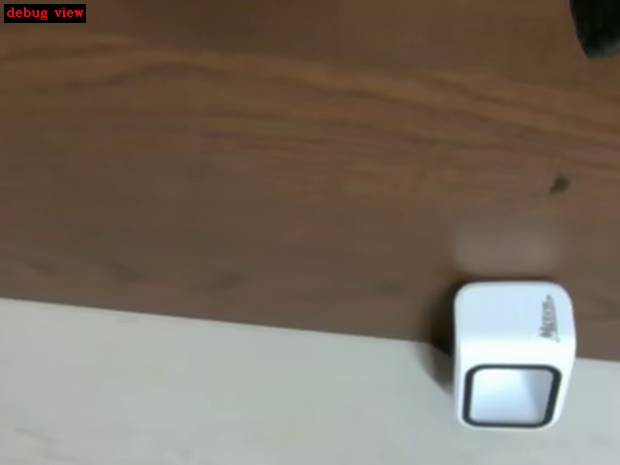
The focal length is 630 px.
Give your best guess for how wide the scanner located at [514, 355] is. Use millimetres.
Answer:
About 86 mm.
